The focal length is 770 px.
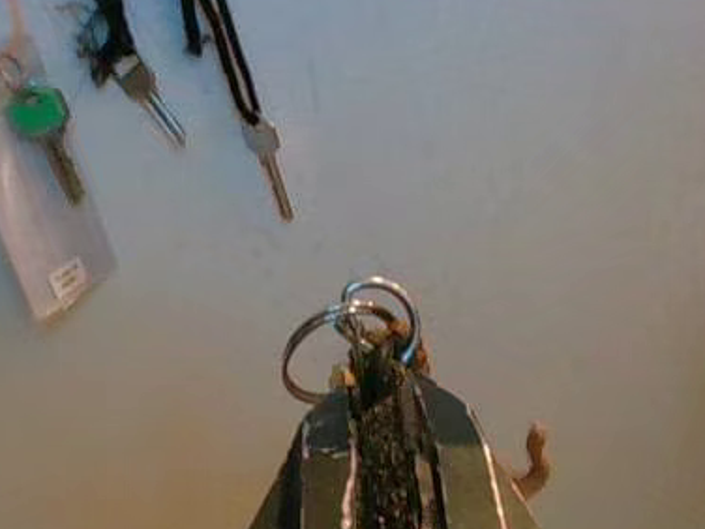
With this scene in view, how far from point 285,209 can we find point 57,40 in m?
0.12

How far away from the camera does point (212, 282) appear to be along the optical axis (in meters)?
0.36

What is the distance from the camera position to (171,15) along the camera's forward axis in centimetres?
31.9

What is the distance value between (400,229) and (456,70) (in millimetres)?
83

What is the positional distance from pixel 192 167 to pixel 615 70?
239mm

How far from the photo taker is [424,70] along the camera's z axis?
1.239 feet

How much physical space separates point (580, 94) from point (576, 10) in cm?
4.3

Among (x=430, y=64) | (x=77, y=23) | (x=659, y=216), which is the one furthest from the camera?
(x=659, y=216)

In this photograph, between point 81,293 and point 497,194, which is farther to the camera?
point 497,194

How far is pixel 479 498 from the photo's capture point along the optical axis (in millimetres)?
78

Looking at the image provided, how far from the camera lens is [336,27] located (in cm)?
35.2

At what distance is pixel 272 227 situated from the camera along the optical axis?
1.193 feet

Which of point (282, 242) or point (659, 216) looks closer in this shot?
point (282, 242)

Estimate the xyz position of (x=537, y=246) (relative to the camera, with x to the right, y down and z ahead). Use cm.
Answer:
(10.3, -0.9, 43.9)

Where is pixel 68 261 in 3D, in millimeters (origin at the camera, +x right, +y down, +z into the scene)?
(-123, -1, 322)

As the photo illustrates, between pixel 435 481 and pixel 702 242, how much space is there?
465 mm

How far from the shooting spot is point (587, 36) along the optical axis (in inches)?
16.34

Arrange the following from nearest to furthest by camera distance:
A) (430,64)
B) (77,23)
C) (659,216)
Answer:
(77,23) → (430,64) → (659,216)

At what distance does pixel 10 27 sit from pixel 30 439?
0.18 meters

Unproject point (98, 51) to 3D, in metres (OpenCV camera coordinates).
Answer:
(-0.104, -0.087, 0.309)

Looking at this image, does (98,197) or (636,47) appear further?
(636,47)

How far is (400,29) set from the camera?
36.6 centimetres

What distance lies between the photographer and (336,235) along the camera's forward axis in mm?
380
